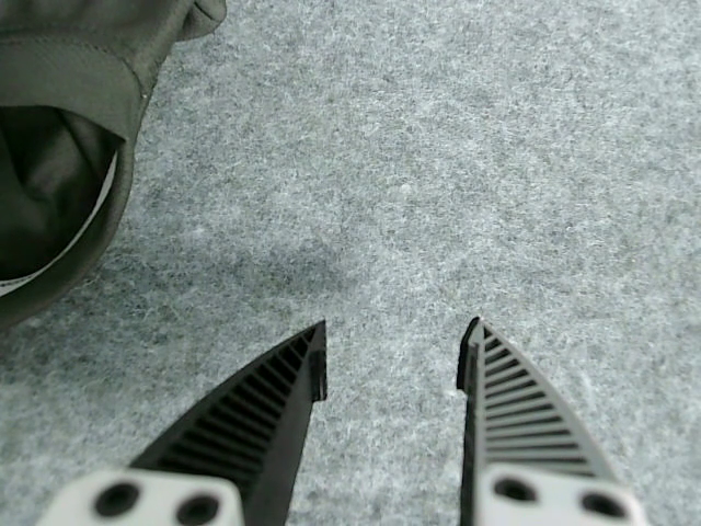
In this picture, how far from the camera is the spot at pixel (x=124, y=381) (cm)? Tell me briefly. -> The depth of the spot at pixel (x=124, y=381) is 14.8 centimetres.
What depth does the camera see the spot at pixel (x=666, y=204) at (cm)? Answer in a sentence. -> Relative to the camera, the spot at pixel (x=666, y=204) sits at a depth of 18.7 centimetres.
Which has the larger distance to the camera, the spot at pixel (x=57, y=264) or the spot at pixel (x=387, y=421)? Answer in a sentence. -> Comparing the spot at pixel (x=387, y=421) and the spot at pixel (x=57, y=264), the more distant object is the spot at pixel (x=387, y=421).
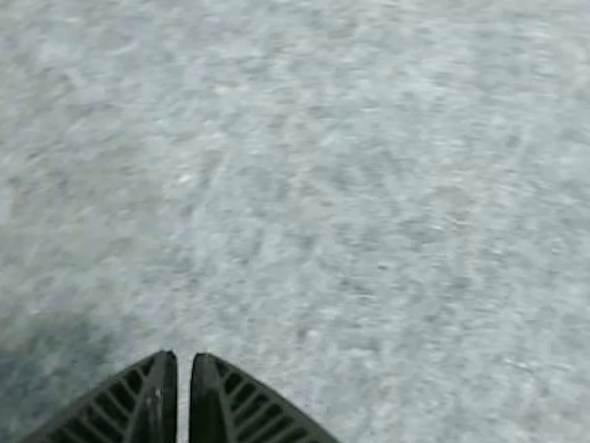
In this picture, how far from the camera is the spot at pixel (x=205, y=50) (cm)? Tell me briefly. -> The depth of the spot at pixel (x=205, y=50) is 21.1 centimetres.
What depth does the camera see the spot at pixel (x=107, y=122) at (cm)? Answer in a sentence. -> Relative to the camera, the spot at pixel (x=107, y=122) sits at a depth of 19.3 centimetres.
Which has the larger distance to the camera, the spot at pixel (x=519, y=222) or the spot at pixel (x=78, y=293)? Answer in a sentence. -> Comparing the spot at pixel (x=78, y=293) and the spot at pixel (x=519, y=222), the more distant object is the spot at pixel (x=519, y=222).
